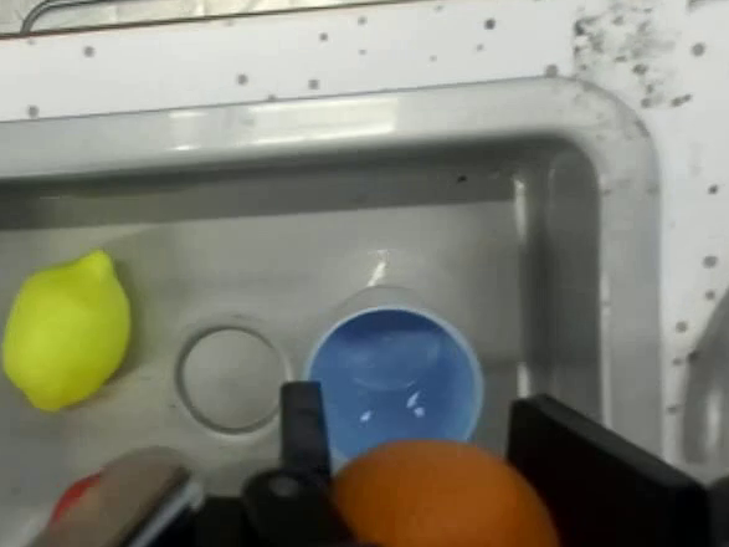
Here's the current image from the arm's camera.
Kindly provide the distance between the surface at (16, 39) and the surface at (673, 448). Use cm. Roughly is fine. Just the number.

21

When you look at this picture and think about how far things are from the camera, which would you say is nearer, the surface at (267, 366) or the surface at (16, 39)?

surface at (16, 39)

Please identify which of the surface at (232, 351) and the surface at (153, 64) is nearest the camera.

surface at (153, 64)

Does the surface at (262, 530) lie farther from the camera than the surface at (517, 44)?

no

